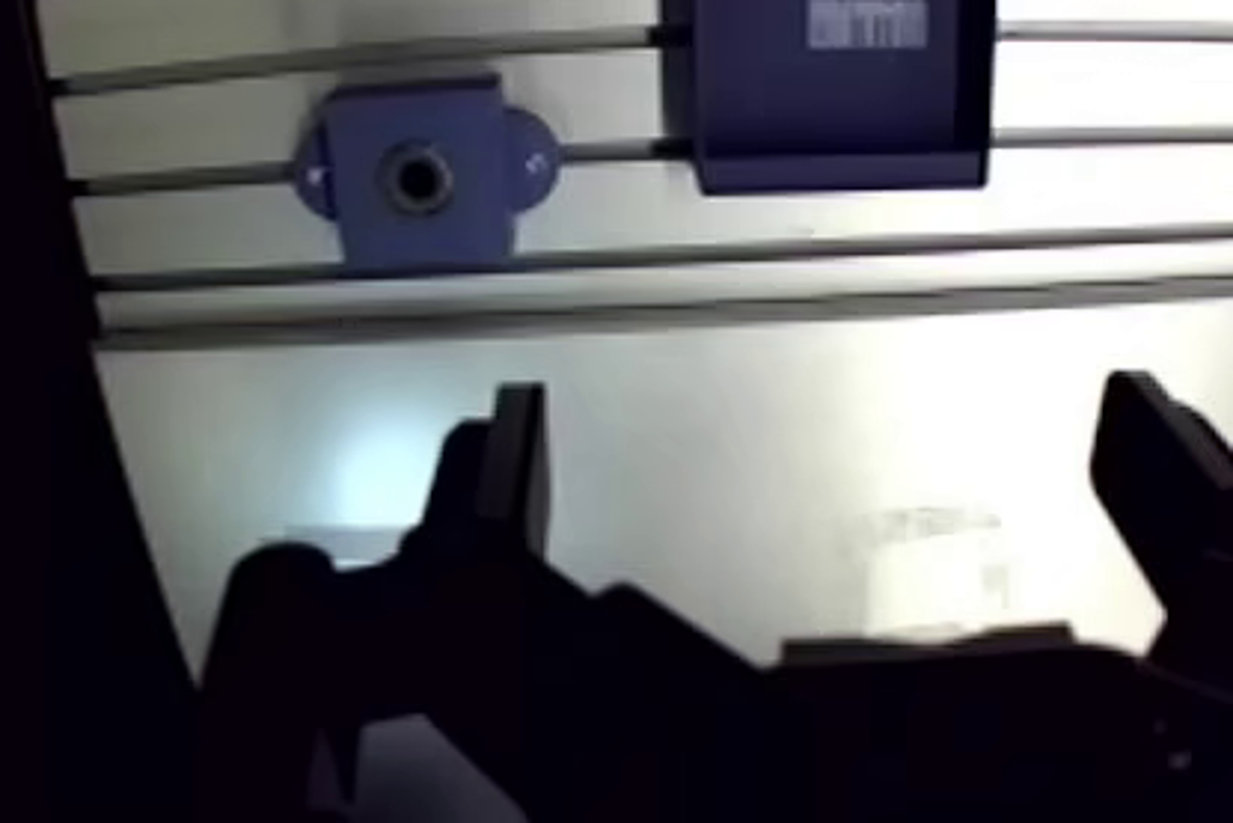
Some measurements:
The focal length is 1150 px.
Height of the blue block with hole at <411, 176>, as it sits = 21 millimeters.
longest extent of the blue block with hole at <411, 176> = 116 millimeters.
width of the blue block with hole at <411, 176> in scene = 80 millimeters.
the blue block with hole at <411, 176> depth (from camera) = 478 millimeters.
